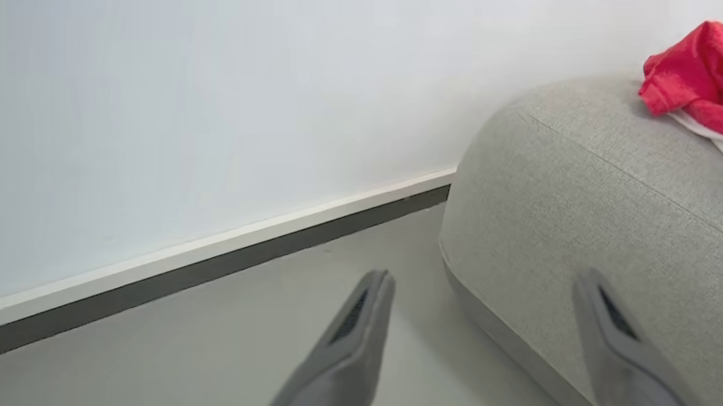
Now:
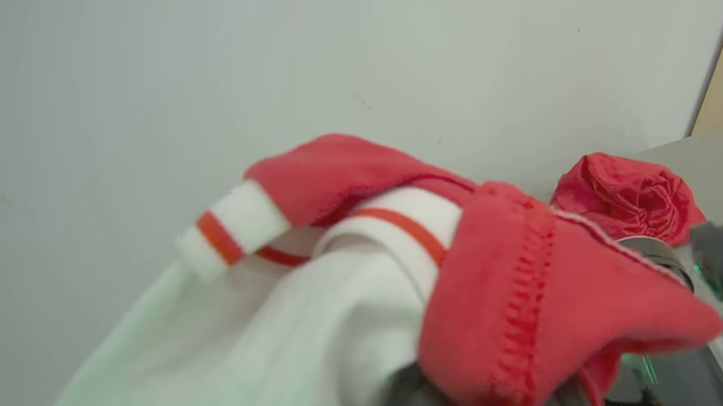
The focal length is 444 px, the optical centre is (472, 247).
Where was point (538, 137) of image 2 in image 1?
[580, 28]
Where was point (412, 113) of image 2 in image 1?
out of view
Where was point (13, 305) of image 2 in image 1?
out of view
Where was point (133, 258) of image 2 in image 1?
[45, 88]
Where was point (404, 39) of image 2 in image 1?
out of view
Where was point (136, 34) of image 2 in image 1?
out of view
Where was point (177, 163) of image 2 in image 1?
out of view
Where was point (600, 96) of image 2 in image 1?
out of view
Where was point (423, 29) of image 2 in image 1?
out of view
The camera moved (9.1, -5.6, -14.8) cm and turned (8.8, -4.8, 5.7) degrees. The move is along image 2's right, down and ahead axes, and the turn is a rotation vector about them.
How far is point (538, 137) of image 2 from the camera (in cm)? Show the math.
Same point in image 1: (580, 28)
Lens distortion: small
Corrected for the turn = (580, 28) rotated by (-8.8, 4.8, -5.7) degrees = (594, 93)
Disparity in x = 594 − 538 = 56 px
Pixels from centre = 594 − 472 = 122 px
Depth = (focal length × move right − pixels from centre × move ahead) ÷ disparity = (444 × 9.1 − 122 × (-14.8)) ÷ 56 = (4040.4 − (-1805.6)) ÷ 56 = 5846 ÷ 56 = 104.4 cm
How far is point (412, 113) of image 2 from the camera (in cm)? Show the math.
Same point in image 1: out of view, so can't triangulate
Depth ≈ 75.9 cm
